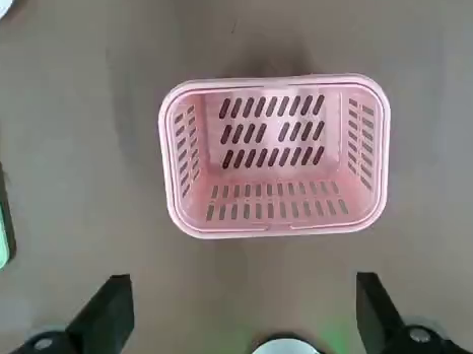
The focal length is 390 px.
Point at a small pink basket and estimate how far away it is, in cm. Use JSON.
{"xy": [280, 156], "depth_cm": 63.2}
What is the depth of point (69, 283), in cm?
68.6
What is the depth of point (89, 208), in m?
0.650
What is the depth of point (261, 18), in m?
0.576
